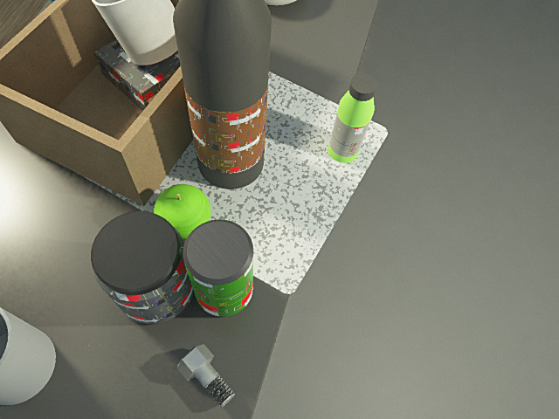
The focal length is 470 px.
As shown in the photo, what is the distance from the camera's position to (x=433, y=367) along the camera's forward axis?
125.4 cm

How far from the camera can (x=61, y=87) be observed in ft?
2.087

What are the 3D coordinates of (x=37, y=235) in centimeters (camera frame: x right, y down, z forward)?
(-28.9, 3.1, 56.1)

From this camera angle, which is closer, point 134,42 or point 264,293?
point 264,293

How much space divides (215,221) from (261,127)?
0.136m

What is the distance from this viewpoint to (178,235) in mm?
469

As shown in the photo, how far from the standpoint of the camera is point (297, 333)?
4.185 ft

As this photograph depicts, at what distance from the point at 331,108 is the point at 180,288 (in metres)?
0.351

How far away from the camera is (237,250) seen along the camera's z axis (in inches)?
17.16

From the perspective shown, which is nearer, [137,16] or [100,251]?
[100,251]

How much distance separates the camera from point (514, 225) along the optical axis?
147.0cm

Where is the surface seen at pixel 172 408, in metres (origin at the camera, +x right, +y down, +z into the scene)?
(-0.110, 0.206, 0.483)

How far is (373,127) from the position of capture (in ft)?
2.182

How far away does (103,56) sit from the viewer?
634 millimetres

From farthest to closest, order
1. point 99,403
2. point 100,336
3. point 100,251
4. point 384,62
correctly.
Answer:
point 384,62, point 100,336, point 99,403, point 100,251

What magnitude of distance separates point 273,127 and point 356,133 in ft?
0.432

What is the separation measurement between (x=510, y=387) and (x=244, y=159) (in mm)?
1090
